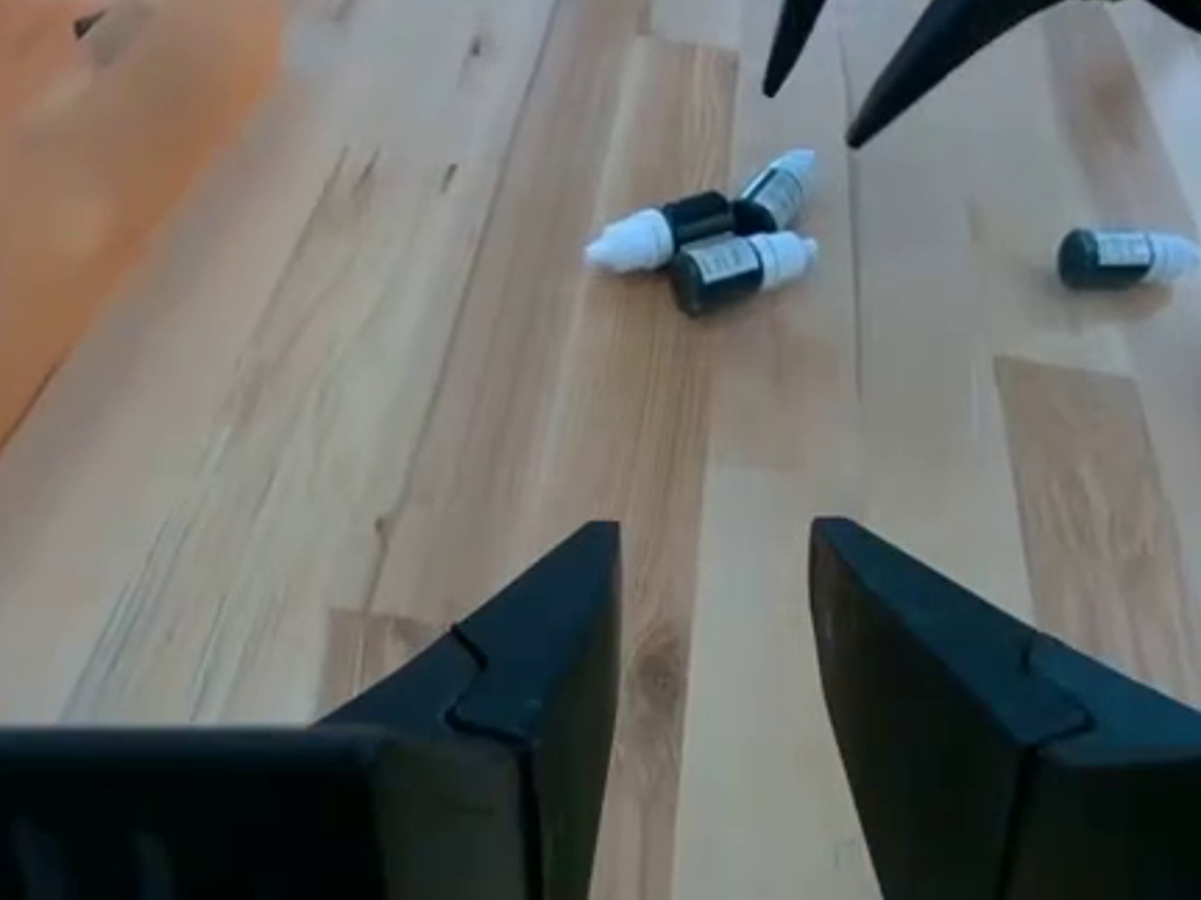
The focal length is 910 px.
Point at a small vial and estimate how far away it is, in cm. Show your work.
Location: (731, 268)
Opposite edges: (671, 288), (812, 241)
Size in pixels = √((812 − 671)² + (288 − 241)²) = 149 px
True size ≈ 4.8 cm
Depth = focal length × true size ÷ size in pixels = 910 × 4.8 ÷ 149 = 29.3 cm
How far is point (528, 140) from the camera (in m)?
0.320
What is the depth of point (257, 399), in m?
0.240
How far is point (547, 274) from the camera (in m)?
0.281
